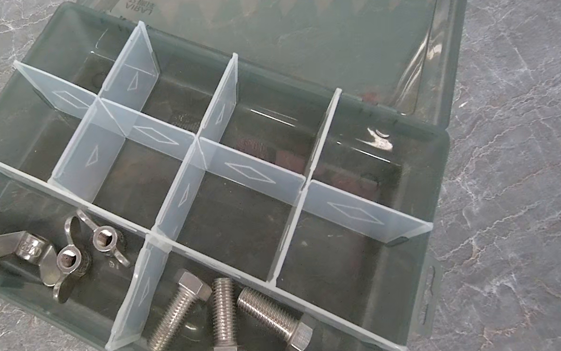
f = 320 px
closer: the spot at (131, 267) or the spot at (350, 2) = spot at (131, 267)
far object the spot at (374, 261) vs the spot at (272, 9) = spot at (272, 9)
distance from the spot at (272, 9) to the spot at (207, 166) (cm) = 16.4
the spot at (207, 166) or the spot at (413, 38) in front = spot at (207, 166)
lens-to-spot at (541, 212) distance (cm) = 27.2
